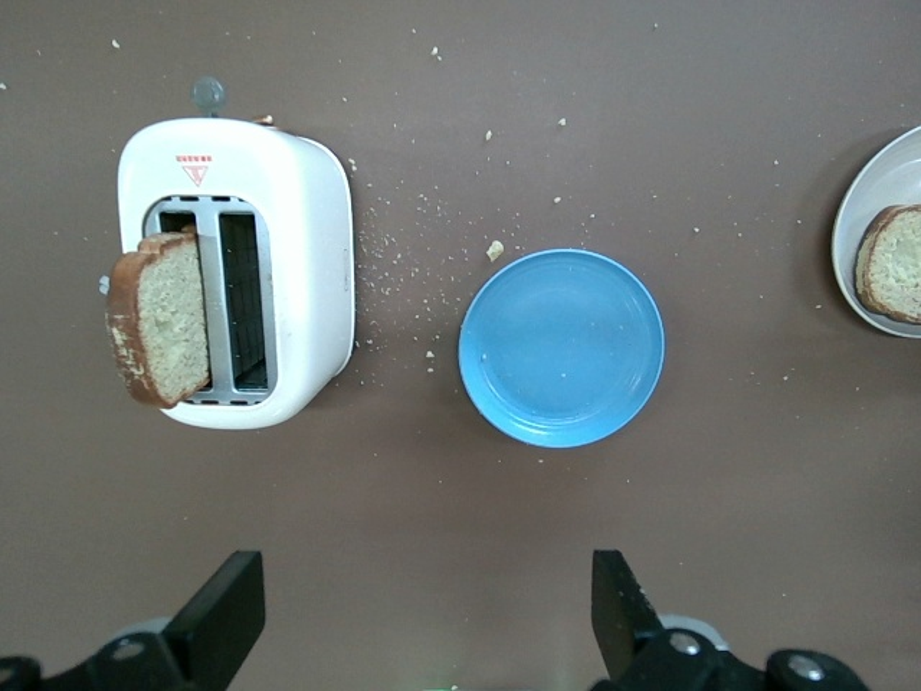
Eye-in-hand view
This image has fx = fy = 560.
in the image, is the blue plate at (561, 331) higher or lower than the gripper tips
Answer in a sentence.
In the image, the blue plate at (561, 331) appears higher than the gripper tips.
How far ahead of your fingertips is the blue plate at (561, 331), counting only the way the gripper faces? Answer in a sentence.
The remaining forward travel before the fingers are even with the blue plate at (561, 331) is 39 cm.
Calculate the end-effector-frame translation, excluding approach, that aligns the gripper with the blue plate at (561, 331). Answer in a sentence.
To center the blue plate at (561, 331) on the tool axis, the gripper moves 10 cm right and 5 cm up.
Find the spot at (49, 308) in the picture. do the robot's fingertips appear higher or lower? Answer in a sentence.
The robot's fingertips are lower in the picture.
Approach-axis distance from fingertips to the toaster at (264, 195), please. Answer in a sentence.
The remaining forward travel before the fingers are even with the toaster at (264, 195) is 22 cm.
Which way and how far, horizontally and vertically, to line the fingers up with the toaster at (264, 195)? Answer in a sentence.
The end effector points straight at the toaster at (264, 195) after shifting 12 cm left and 15 cm up.
